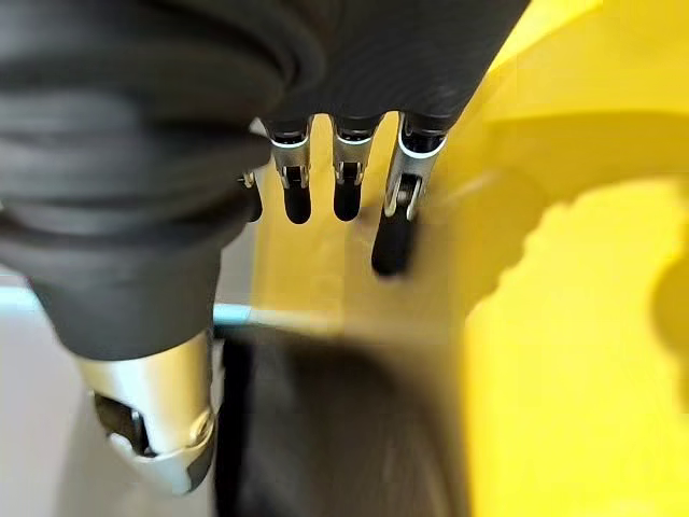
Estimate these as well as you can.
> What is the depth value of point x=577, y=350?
The depth is 14.9 cm.
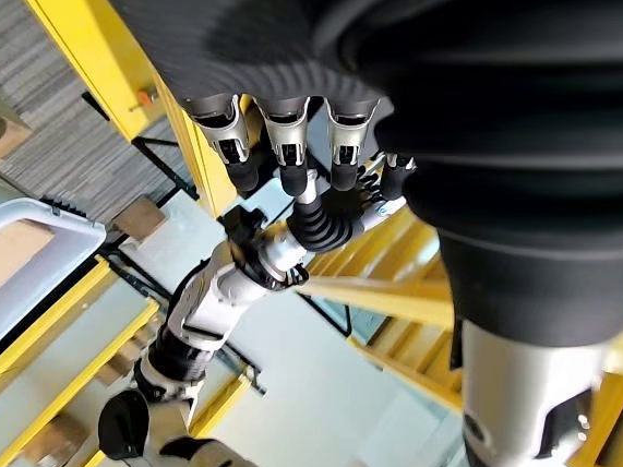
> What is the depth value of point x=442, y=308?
The depth is 33.8 cm.
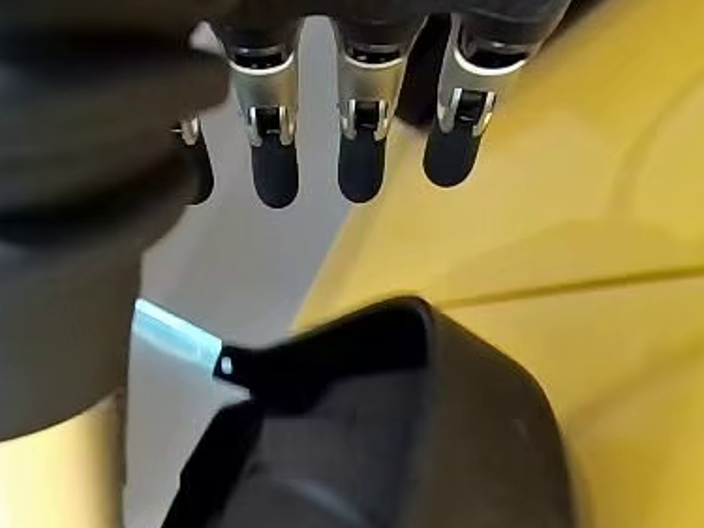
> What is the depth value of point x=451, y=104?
The depth is 16.2 cm.
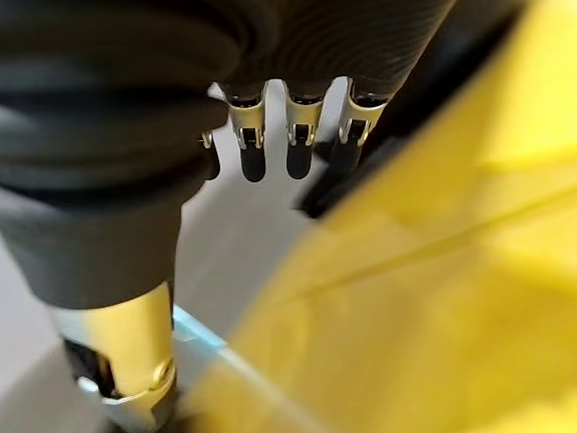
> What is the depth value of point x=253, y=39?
The depth is 6.5 cm.
